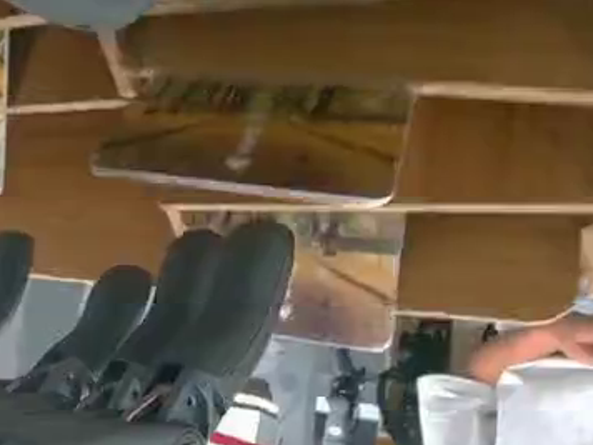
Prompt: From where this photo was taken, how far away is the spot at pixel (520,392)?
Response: About 1049 millimeters from the camera.

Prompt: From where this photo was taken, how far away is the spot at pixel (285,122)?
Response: About 140 millimeters from the camera.

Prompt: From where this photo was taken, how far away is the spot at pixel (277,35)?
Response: About 153 millimeters from the camera.

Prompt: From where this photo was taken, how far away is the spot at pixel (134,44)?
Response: About 156 millimeters from the camera.

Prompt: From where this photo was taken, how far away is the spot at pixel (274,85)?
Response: About 151 millimeters from the camera.

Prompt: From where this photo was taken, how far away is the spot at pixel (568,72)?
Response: About 144 millimeters from the camera.

